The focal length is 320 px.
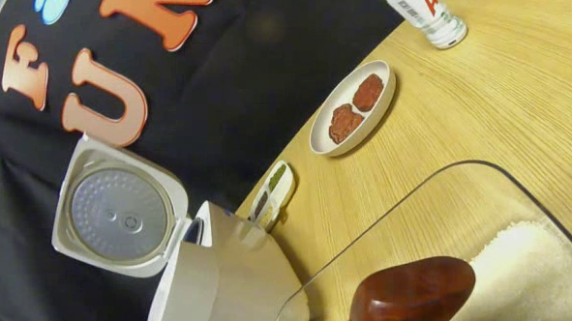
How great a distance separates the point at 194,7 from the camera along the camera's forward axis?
0.64 meters

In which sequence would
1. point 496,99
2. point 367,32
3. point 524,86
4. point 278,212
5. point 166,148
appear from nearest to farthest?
point 524,86 → point 496,99 → point 278,212 → point 367,32 → point 166,148

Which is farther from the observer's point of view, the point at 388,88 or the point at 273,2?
the point at 273,2

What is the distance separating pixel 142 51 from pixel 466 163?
2.602 ft

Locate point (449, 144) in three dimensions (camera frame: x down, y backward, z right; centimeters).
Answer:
(-2.2, -30.1, 17.5)

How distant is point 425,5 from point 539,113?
0.756ft

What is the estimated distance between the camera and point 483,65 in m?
0.31

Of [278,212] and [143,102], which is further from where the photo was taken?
[143,102]

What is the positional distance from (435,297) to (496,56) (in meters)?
0.36

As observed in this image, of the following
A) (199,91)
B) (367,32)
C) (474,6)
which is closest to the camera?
(474,6)

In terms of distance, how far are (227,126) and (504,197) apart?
2.483ft

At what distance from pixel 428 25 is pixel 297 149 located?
1.449ft

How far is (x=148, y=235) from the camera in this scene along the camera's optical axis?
1.734 ft

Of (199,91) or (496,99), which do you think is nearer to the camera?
(496,99)

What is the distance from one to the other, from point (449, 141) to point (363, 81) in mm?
283

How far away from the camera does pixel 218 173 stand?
98.0 cm

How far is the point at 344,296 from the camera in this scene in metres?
0.32

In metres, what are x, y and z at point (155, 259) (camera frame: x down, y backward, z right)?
(0.204, -0.542, -0.269)

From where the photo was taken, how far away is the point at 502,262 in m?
0.18

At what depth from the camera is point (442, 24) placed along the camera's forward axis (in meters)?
0.35

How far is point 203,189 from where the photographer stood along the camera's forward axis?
3.369 ft

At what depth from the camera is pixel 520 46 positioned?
264 millimetres

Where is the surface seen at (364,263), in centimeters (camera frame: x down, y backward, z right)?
(13.2, -32.4, 8.4)
